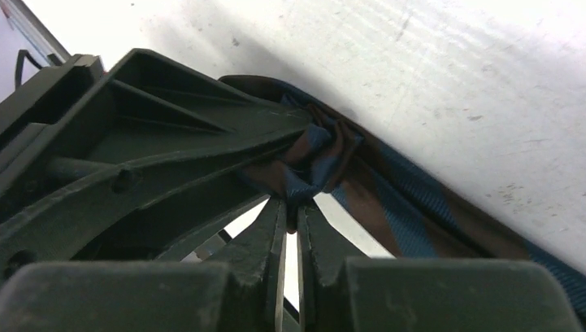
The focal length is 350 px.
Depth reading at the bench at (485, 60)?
Somewhere near 97 mm.

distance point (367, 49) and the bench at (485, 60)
The distance is about 40 mm.

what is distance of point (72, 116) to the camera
About 113 mm from the camera.

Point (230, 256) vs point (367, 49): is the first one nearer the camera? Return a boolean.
True

